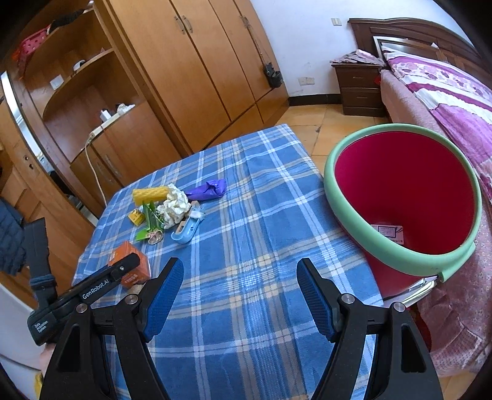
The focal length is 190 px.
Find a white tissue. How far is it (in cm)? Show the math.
Position in the image: (176, 206)
Opposite edges: (163, 219), (182, 191)
Apparent size = sqrt((182 - 163)^2 + (219 - 191)^2) = 34 px
Actual size: about 5.0 cm
Depth = focal length * actual size / apparent size = 190 * 5.0 / 34 = 27.9 cm
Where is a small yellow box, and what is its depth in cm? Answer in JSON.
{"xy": [137, 217], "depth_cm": 33.8}
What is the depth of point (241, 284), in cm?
19.0
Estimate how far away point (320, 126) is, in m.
1.454
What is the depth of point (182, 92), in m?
0.822
